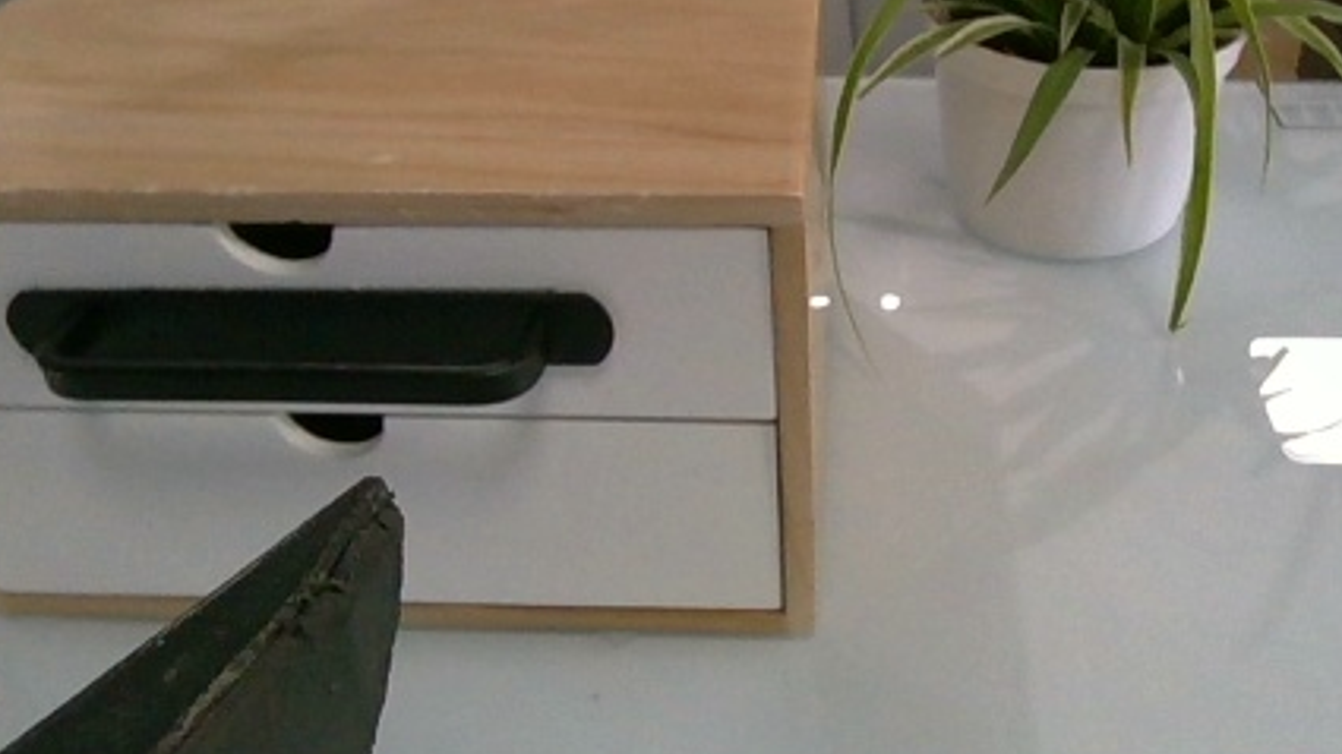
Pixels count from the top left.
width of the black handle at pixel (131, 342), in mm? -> 38 millimeters
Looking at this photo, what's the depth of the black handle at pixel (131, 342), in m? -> 0.409 meters
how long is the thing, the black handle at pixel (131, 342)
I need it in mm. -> 189 millimeters
